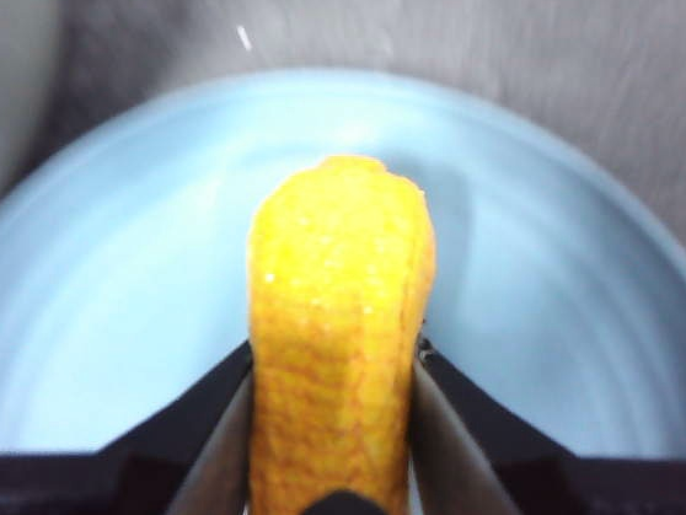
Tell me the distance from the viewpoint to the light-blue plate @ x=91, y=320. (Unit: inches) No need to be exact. 6 inches.
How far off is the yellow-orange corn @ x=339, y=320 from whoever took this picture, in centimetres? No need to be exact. 10 centimetres.
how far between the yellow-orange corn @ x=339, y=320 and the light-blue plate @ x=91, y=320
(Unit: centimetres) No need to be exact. 9 centimetres.
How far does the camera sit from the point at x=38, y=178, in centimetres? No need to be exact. 15 centimetres.
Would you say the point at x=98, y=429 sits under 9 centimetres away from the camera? No.
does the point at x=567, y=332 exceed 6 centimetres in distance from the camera Yes.
